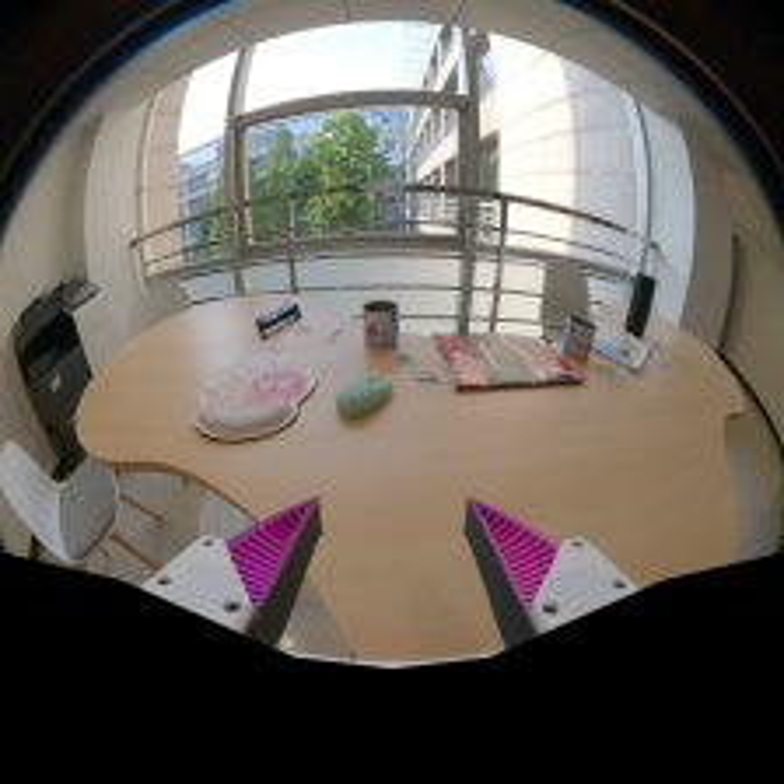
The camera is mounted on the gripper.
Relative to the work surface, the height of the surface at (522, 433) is 0 mm.
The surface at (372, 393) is 21 mm above the work surface.
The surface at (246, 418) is 19 mm above the work surface.
